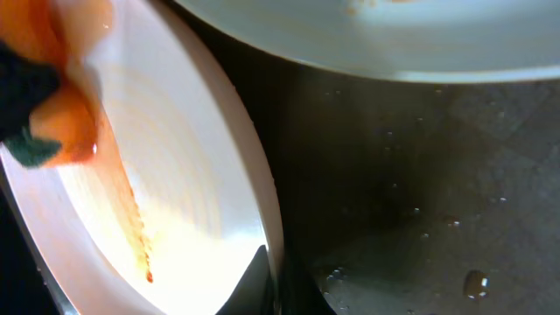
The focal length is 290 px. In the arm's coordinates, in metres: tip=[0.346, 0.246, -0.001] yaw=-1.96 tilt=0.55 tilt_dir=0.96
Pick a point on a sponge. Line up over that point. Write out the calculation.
Sponge: at (44, 122)
Spot straight below the gripper: (287, 249)
Gap right in the image ≈ -0.116 m
Gap up in the image ≈ 0.037 m
Image right, in the arm's axes = (cos(yaw), sin(yaw)) = (cos(-1.96), sin(-1.96)) = (-0.379, -0.925)
Image up, in the arm's axes = (-sin(yaw), cos(yaw)) = (0.925, -0.379)
Move = gap right × image right + gap up × image up = -0.116 × (-0.379, -0.925) + 0.037 × (0.925, -0.379) = (0.078, 0.093) m
New position = tip + move = (0.346, 0.246) + (0.078, 0.093) = (0.424, 0.339) m
Length of the move = √(0.078² + 0.093²) = 0.121 m
Lined up already (within 0.02 m)? 0.121 ≥ 0.02, so no
